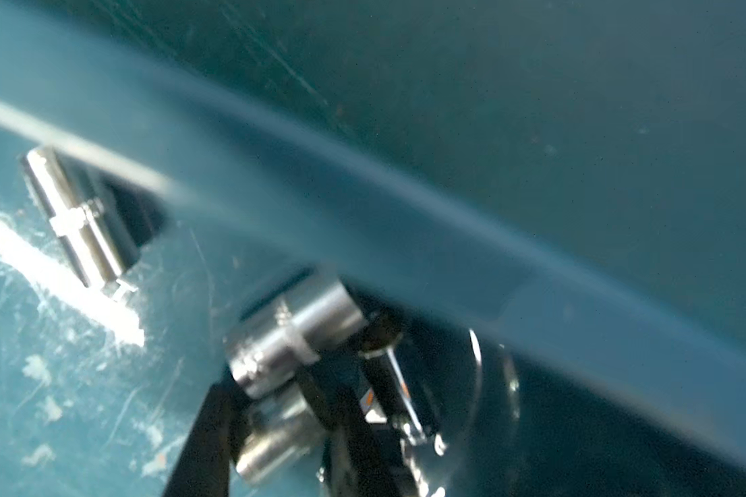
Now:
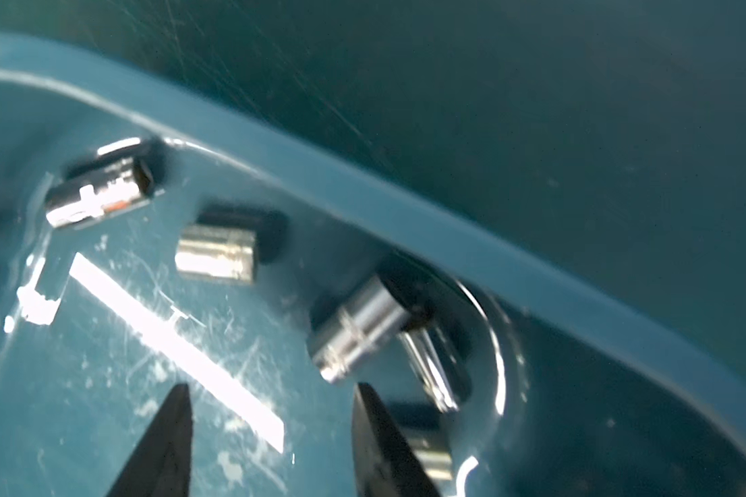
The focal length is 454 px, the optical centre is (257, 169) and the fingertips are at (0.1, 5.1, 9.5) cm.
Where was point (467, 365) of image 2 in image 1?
[439, 389]
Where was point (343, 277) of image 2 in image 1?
[286, 258]
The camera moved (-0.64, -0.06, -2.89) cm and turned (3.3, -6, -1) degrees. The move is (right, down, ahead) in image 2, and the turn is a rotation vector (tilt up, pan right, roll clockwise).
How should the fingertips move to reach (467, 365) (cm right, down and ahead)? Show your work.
Same point in image 1: (439, 389)
Lens distortion: small
Without the rotation = (439, 389) rotated by (-3.3, 6, 1) degrees = (499, 438)
Shift in y = 438 - 365 = 73 px
Pixels from centre = 438 - 169 = 269 px
Depth = (focal length * move down - pixels from centre * move ahead) / shift = (454 * (-0.06) - 269 * (-2.89)) / 73 = (-27.24 - (-777.41)) / 73 = 750.17 / 73 = 10.3 cm
Right of the camera ≈ 4.7 cm
Down from the camera ≈ 4.2 cm
From the fingertips = (right, down, depth) - fingertips = (4.7, 4.2, 10.3) - (0.1, 5.1, 9.5) = (4.6, -0.9, 0.8) cm
Would closing now pinch that exact spot? maybe
